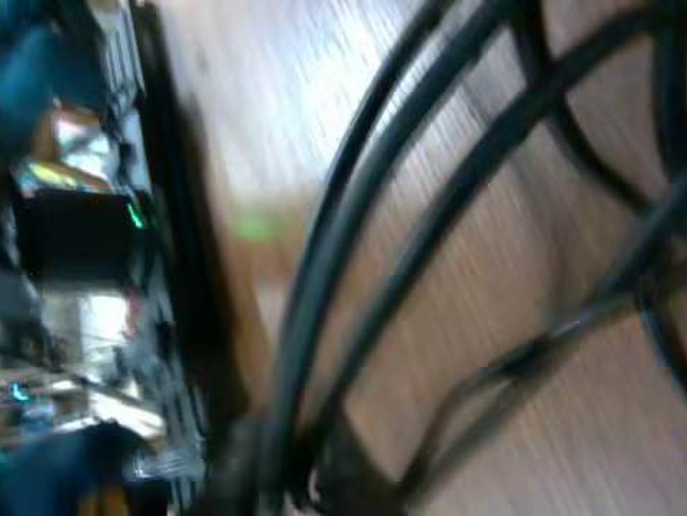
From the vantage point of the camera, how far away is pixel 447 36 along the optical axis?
0.499ft

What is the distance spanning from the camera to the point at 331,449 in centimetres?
7.2

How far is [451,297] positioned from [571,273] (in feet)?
0.121

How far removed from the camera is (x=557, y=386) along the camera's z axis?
0.128 metres

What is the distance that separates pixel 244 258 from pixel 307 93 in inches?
3.50

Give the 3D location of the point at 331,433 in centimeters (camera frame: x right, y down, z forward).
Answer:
(-0.2, 2.9, 7.8)

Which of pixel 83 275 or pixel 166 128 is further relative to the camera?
pixel 166 128

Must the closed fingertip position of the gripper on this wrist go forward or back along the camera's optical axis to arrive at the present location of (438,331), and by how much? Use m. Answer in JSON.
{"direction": "forward", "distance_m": 0.060}

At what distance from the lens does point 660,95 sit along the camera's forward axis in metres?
0.113

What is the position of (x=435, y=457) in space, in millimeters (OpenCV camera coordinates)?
(30, 65, 155)

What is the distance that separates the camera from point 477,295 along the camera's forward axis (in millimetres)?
145

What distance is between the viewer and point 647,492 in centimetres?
11.4

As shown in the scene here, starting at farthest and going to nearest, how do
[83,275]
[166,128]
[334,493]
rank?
1. [166,128]
2. [83,275]
3. [334,493]

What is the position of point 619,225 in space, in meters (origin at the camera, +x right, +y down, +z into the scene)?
(0.066, -0.008, 0.118)

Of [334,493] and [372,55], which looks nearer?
[334,493]

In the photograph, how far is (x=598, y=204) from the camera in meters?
0.122

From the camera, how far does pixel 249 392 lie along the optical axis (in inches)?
9.21

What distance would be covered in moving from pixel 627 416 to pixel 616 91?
7.9cm

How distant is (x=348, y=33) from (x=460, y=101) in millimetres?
65

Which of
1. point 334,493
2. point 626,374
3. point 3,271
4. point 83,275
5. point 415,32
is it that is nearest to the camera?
point 334,493

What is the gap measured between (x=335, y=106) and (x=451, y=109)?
0.056 metres

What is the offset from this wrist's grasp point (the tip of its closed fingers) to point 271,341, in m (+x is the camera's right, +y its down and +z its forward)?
(-0.026, 0.006, 0.127)

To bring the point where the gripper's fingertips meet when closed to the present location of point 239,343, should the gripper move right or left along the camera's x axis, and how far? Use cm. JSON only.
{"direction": "left", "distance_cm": 4.6}

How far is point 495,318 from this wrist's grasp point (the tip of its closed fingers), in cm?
7.3

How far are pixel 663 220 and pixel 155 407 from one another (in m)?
0.237

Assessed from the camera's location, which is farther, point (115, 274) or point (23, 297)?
point (115, 274)

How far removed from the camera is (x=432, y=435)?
15.6 cm
